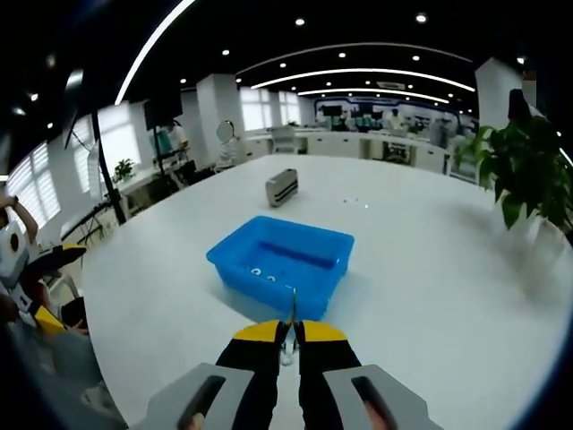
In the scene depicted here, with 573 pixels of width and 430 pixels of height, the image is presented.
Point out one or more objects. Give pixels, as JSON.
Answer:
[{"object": "tweezers", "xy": [293, 317]}]

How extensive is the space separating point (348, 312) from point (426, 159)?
2.535 metres

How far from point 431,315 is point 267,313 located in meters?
0.211

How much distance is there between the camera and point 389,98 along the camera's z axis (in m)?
3.991

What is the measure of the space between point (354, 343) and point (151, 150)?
186.85 inches

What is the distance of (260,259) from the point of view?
0.986 feet

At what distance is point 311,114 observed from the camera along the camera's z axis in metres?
5.599

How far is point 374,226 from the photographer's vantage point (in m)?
0.354

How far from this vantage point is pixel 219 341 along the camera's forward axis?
180 mm

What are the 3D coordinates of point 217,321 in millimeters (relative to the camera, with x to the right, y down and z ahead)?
(-89, 114, 205)

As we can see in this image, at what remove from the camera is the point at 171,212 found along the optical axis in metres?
0.524

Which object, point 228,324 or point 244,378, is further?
point 228,324

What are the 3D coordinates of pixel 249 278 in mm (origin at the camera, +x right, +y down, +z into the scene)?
(-44, 54, 205)

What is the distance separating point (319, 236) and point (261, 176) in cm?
52.9

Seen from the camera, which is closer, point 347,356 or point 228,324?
point 347,356

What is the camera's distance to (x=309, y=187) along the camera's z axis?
56.4 cm

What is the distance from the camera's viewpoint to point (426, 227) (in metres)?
0.327

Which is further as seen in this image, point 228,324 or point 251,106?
point 251,106
